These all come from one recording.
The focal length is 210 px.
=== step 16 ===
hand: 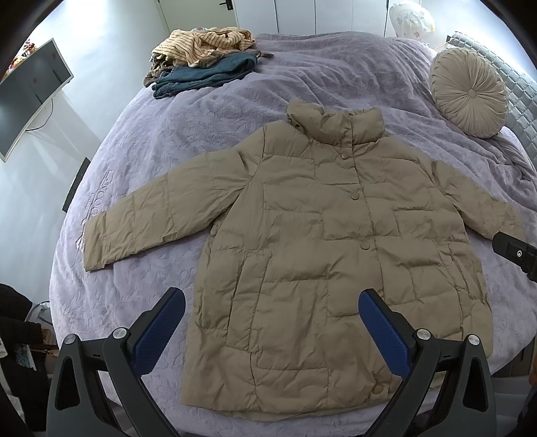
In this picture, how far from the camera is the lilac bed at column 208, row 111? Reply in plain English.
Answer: 47.1 centimetres.
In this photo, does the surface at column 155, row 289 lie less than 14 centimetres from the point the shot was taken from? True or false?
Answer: false
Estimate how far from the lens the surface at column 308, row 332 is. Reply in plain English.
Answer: Estimated at 25.3 centimetres.
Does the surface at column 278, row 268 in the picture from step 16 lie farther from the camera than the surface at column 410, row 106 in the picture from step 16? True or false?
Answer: false
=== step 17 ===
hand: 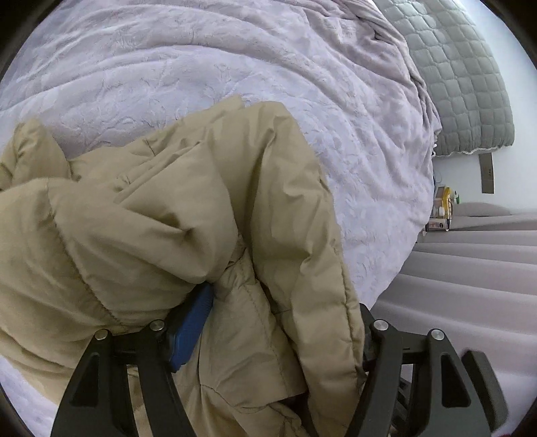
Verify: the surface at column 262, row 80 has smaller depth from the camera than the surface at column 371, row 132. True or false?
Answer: true
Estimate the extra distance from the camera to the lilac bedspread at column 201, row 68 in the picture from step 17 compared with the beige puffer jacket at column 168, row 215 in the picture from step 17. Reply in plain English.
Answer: By about 10.7 centimetres.
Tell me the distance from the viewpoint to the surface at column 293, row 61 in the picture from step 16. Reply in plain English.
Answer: 59.5 centimetres from the camera.
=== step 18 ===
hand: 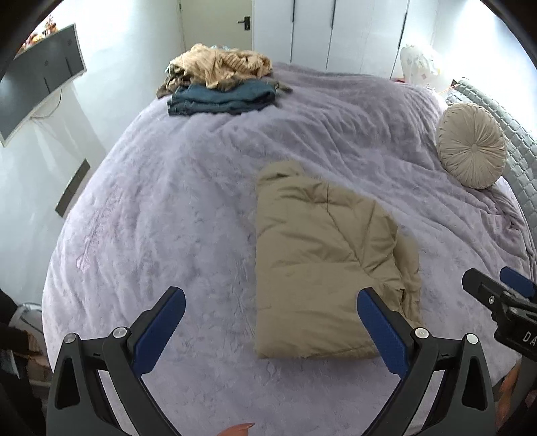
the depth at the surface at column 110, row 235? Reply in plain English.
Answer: It's 39.6 centimetres away.
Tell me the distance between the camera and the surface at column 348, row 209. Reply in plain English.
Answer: Close to 32.9 centimetres.
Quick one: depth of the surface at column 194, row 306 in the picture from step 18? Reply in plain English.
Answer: I'd estimate 34.5 centimetres.
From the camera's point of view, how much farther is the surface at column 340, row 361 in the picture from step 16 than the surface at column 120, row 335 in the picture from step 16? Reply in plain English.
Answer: 16.3 centimetres, approximately.
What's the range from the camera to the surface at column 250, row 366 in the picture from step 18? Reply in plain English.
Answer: About 29.2 centimetres.
